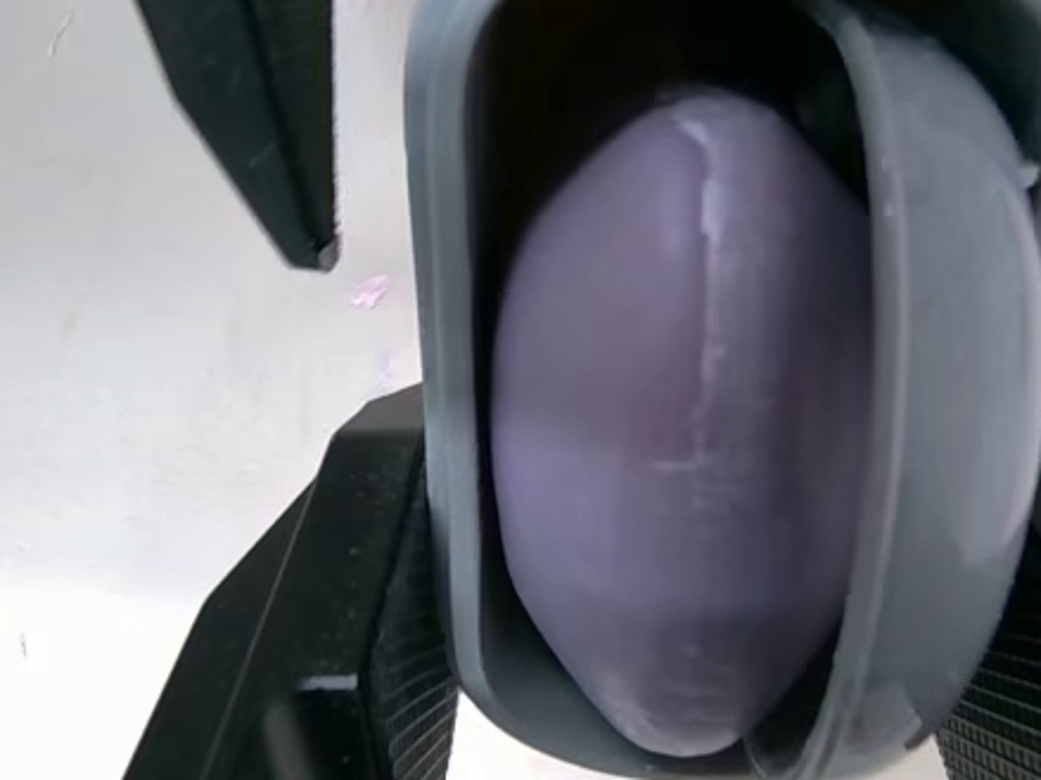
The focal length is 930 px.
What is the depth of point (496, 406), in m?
0.062
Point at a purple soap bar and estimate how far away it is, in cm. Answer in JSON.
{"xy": [650, 446], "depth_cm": 5.4}
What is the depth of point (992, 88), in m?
0.060
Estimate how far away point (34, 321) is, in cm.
13.9
